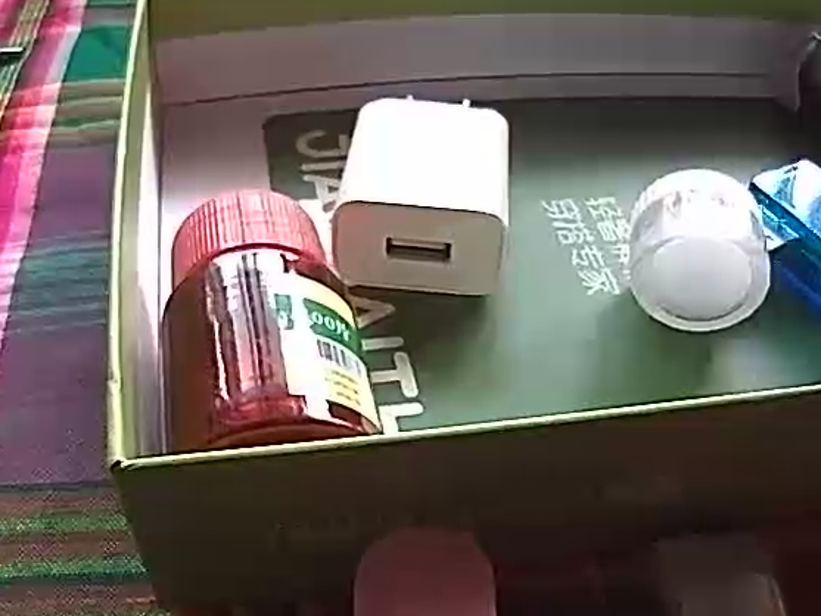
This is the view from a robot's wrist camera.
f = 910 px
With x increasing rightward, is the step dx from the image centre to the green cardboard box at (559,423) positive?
Yes
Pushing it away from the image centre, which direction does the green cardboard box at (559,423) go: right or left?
Right
